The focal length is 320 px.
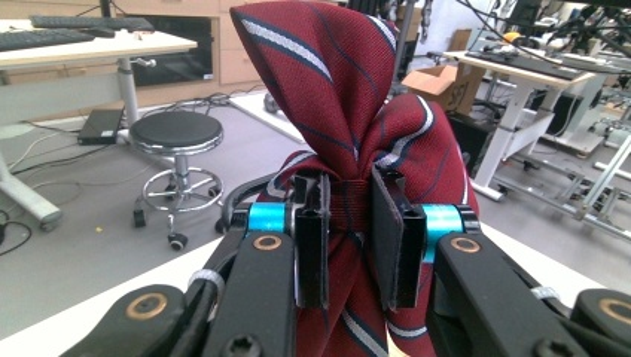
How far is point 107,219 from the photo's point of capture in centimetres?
130.0

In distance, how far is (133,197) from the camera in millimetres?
1440

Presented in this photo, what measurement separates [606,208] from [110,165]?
8.380 ft

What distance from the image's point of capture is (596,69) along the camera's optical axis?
1.260 metres

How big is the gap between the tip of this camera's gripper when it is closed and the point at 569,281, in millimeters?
486

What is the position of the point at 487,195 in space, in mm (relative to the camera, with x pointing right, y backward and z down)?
(971, -1819, 98)

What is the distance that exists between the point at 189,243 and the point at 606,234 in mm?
2020

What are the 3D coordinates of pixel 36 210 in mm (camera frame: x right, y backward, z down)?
(-1038, -1191, 119)

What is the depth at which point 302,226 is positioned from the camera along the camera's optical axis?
0.081 m

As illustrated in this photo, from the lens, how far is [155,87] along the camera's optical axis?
2.321 m

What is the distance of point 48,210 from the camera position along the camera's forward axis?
1197mm

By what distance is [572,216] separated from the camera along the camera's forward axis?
1633 mm

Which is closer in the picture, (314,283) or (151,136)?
(314,283)

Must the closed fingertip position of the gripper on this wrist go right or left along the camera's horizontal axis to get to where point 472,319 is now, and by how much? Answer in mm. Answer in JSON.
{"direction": "right", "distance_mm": 17}

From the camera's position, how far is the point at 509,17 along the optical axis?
2.946 meters

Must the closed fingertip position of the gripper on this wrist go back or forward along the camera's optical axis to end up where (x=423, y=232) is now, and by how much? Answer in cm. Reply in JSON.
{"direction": "back", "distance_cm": 3.5}

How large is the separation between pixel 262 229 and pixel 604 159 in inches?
132.34

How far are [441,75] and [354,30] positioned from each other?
7.464 ft

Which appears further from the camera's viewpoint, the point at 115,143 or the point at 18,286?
the point at 115,143

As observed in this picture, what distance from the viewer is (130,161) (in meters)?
1.686

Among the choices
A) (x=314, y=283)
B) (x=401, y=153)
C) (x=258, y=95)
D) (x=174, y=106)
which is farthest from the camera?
(x=258, y=95)

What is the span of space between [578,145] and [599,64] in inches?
68.22

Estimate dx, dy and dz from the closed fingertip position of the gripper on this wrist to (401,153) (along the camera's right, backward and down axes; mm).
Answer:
(21, -1, -16)

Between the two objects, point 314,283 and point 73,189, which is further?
point 73,189

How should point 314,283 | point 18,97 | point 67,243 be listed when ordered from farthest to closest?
point 18,97 > point 67,243 > point 314,283

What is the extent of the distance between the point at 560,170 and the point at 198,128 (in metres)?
2.219

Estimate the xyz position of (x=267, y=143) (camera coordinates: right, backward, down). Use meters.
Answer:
(-0.309, -2.060, -0.222)
